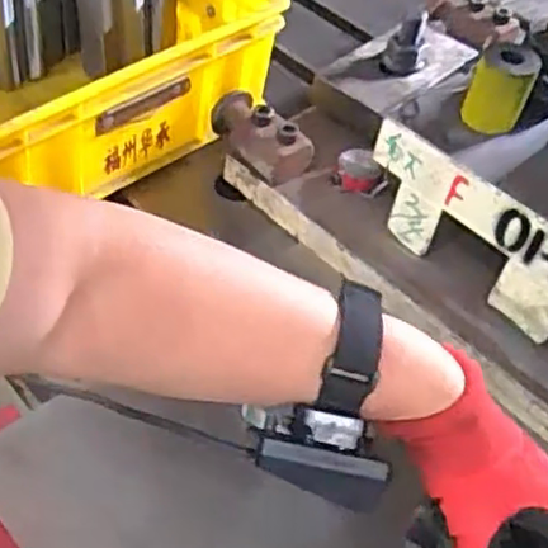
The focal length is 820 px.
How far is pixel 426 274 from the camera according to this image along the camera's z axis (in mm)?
697

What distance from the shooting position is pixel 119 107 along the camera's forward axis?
700 millimetres

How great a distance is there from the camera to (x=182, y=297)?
40.2 cm

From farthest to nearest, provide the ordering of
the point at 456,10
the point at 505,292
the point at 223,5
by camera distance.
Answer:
the point at 456,10 > the point at 223,5 > the point at 505,292

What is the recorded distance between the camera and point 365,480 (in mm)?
435

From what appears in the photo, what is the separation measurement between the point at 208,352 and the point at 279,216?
0.352 m

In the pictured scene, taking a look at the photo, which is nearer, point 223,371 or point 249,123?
point 223,371

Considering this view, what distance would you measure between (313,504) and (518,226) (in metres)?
0.247

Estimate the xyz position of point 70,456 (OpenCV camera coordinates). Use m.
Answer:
(-0.145, 0.129, 0.578)

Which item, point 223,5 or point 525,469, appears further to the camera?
point 223,5

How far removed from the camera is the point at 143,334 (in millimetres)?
402

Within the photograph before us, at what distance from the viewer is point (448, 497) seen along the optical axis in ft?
1.510

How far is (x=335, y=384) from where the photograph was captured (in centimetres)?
43.5

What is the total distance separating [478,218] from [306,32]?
18.26 inches

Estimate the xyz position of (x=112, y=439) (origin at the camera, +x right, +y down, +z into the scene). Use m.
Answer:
(-0.118, 0.119, 0.592)

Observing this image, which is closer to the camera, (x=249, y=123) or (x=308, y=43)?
(x=249, y=123)

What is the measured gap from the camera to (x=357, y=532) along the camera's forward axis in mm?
554

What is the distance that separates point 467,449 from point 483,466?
1.2cm

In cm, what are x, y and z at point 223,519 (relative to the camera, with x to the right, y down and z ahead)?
(-3.5, 16.3, 55.7)

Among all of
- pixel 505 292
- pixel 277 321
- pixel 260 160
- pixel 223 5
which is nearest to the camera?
pixel 277 321

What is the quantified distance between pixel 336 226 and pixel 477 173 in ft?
0.457

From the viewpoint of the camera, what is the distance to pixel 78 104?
65.8cm

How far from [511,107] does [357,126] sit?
0.611 ft
